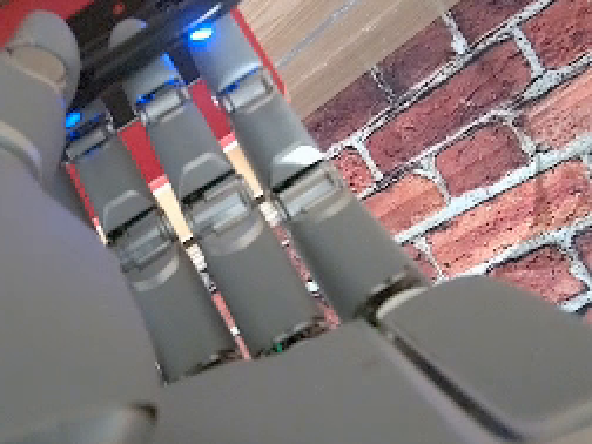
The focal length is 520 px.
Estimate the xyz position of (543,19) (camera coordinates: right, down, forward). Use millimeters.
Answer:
(247, -193, 634)

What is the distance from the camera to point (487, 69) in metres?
0.660

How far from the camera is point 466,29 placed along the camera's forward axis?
25.98 inches

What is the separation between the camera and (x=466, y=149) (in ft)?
2.242

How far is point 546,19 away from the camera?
0.634 m

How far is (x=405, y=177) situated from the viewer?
2.340 ft

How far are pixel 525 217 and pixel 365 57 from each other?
0.249 meters

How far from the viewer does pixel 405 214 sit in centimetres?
72.2

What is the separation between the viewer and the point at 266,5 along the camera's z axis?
335mm

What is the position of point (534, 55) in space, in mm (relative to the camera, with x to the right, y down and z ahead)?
(243, -162, 643)

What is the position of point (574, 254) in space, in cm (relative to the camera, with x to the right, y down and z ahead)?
(29.5, 3.7, 66.4)

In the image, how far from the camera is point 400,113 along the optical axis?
70.0 cm

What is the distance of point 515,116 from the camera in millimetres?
658
